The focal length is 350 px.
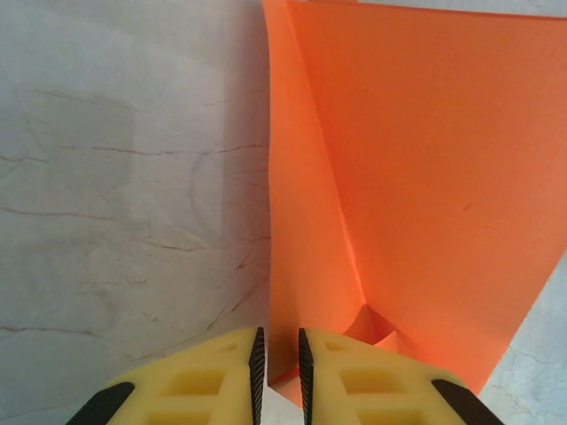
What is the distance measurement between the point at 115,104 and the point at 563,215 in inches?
4.41

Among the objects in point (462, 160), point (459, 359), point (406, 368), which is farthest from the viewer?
point (459, 359)

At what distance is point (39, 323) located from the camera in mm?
73

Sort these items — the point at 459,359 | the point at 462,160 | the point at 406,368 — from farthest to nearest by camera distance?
the point at 459,359
the point at 462,160
the point at 406,368

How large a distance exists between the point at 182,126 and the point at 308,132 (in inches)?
1.41

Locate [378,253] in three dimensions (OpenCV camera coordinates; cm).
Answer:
(3.2, 1.3, 11.0)

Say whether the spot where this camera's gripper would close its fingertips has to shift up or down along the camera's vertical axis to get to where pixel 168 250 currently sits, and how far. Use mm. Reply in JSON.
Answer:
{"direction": "up", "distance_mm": 26}

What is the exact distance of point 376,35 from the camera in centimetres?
8.5

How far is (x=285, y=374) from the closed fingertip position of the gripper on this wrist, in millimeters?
13

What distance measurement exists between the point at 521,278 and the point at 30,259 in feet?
0.408

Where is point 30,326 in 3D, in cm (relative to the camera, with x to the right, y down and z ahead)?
(-5.2, 2.4, 7.2)

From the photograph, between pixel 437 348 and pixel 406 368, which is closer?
pixel 406 368

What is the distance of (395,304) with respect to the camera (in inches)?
4.58

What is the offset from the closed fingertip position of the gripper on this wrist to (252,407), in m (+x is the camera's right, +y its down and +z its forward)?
(-0.007, 0.009, -0.014)

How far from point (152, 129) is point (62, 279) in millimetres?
38

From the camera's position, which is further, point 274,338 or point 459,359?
point 459,359

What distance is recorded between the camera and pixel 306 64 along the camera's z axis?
0.309 feet

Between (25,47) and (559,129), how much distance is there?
116 mm

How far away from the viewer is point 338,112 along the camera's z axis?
0.096 m

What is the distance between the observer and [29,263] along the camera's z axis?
2.77 inches

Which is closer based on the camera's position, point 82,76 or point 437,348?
point 82,76

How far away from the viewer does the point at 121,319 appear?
0.268ft

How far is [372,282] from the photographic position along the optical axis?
0.380 feet

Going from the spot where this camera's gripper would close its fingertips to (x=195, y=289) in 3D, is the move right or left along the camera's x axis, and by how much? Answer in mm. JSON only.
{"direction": "left", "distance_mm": 22}

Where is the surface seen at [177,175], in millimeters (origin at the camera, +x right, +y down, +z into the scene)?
(-24, -9, 83)

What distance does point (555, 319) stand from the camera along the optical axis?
0.223 m
